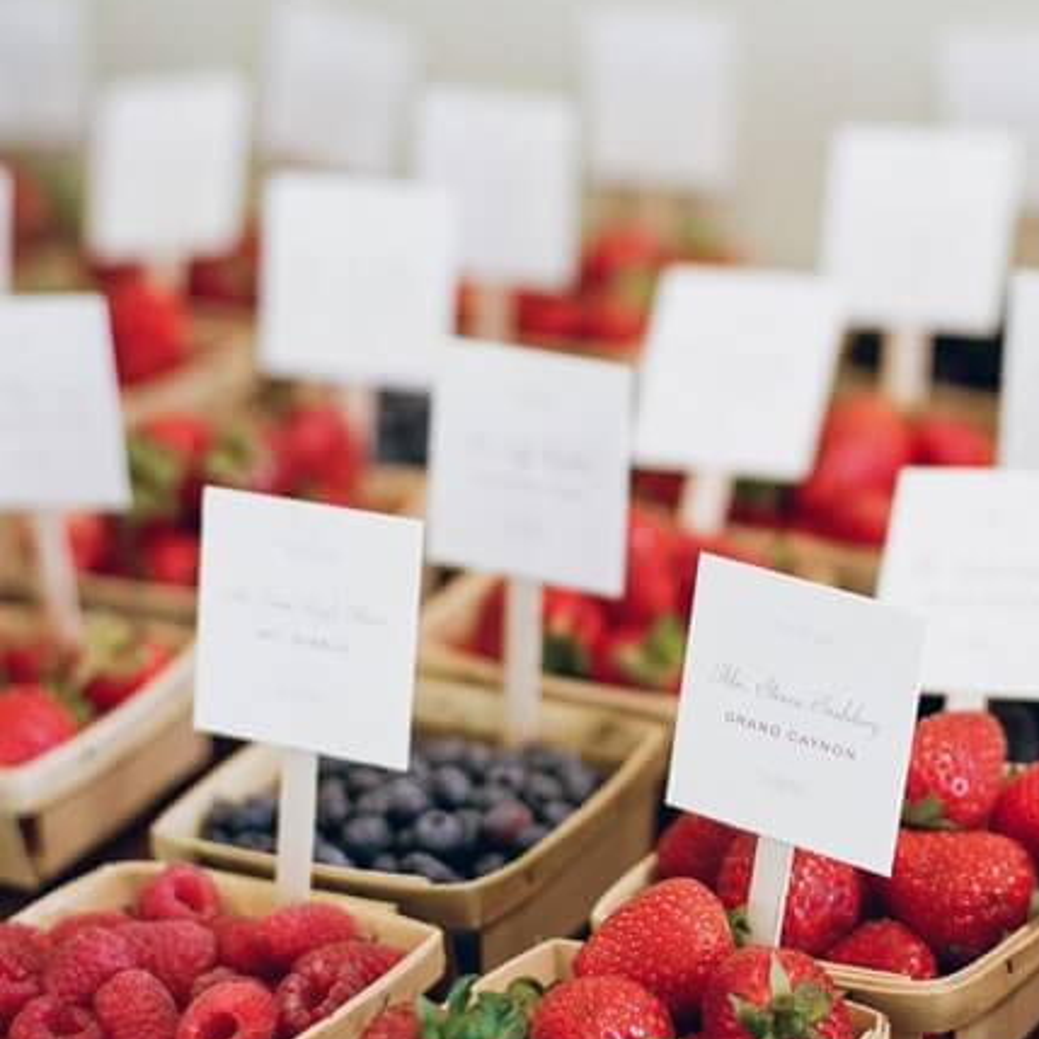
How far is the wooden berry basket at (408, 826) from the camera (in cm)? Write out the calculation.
Edges: (190, 787), (638, 859)
True span: about 13.3 cm
Span in pixels = sqrt((638 - 190)^2 + (859 - 787)^2) = 454 px
Focal length: about 3470 px
Distance from the camera = focal length * true span / span in pixels = 3470 * 13.3 / 454 = 101.7 cm
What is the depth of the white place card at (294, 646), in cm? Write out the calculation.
Edges: (308, 502), (308, 755)
True span: about 6.8 cm
Span in pixels = 755 - 502 = 253 px
Distance from the camera = focal length * true span / span in pixels = 3470 * 6.8 / 253 = 93.3 cm
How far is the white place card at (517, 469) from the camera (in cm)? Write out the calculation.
Edges: (528, 349), (528, 583)
True span: about 7.1 cm
Span in pixels = 583 - 349 = 234 px
Distance from the camera = focal length * true span / span in pixels = 3470 * 7.1 / 234 = 105.3 cm
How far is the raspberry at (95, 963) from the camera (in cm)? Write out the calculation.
Edges: (46, 965), (139, 965)
True span: about 2.4 cm
Span in pixels = 139 - 46 = 93 px
Distance from the camera = focal length * true span / span in pixels = 3470 * 2.4 / 93 = 89.5 cm
